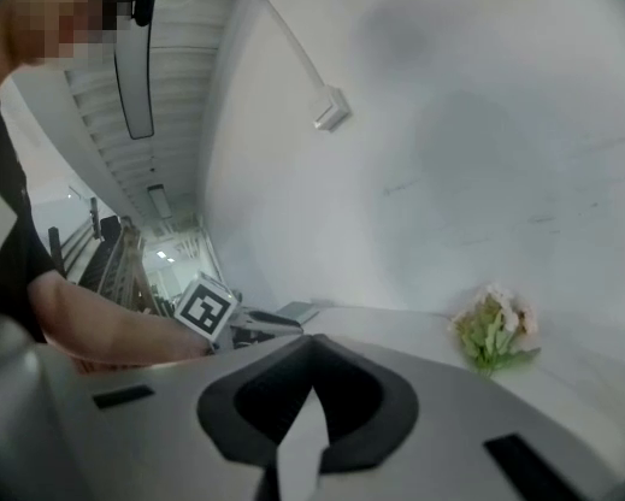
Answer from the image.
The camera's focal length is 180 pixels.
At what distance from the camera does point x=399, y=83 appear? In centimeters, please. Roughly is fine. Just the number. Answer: 27
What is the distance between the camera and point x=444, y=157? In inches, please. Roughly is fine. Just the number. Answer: 11
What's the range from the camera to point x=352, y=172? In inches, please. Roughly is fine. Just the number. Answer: 18
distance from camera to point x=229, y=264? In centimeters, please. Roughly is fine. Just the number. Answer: 224
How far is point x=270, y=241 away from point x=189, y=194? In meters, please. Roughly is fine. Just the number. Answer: 3.20
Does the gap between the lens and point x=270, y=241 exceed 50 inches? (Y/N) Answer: N.
